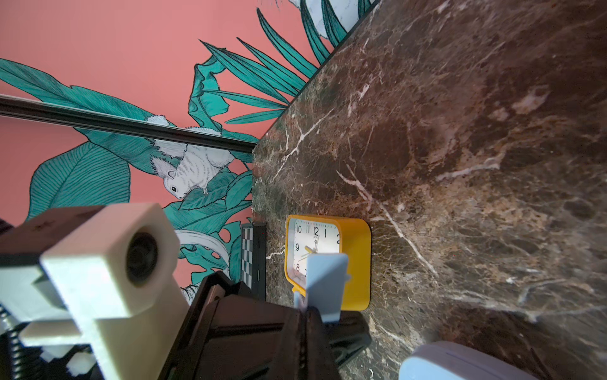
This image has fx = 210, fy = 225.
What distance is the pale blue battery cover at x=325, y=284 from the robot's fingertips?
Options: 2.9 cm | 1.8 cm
1.8 cm
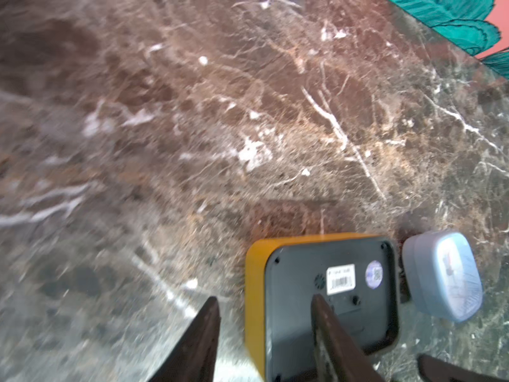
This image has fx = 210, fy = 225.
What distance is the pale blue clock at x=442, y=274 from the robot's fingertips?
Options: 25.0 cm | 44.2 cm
25.0 cm
